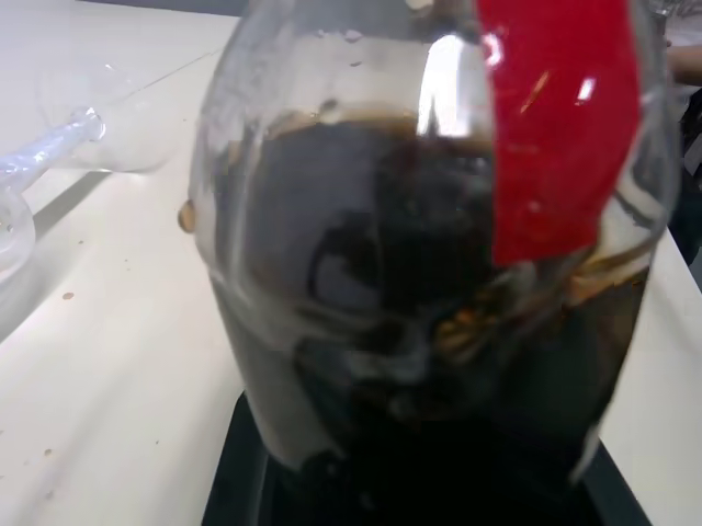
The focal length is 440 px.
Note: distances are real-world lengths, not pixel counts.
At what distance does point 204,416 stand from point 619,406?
0.500ft

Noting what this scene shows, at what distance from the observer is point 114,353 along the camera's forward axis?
17.0cm

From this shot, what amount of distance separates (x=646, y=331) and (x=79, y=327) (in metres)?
0.243

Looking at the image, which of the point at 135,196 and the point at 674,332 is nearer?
the point at 674,332

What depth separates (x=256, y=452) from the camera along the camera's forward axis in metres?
0.068

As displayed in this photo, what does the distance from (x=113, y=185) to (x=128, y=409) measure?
0.162m

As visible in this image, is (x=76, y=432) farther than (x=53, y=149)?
No

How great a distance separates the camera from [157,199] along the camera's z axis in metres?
0.252

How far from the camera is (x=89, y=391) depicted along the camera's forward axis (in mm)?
157

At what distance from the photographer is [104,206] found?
24.5 centimetres

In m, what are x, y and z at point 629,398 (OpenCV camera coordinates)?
(0.106, 0.051, 0.164)

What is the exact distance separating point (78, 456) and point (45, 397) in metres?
0.030

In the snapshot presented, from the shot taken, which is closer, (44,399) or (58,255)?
(44,399)

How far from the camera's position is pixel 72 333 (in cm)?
17.6

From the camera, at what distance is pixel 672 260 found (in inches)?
8.54

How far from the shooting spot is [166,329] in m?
0.180

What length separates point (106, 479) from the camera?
0.134 m

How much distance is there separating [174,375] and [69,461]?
0.135ft

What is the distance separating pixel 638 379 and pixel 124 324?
21.1cm

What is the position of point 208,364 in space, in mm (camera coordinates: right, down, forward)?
(-55, 39, 168)

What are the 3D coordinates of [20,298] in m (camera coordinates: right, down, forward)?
(-0.145, 0.015, 0.188)
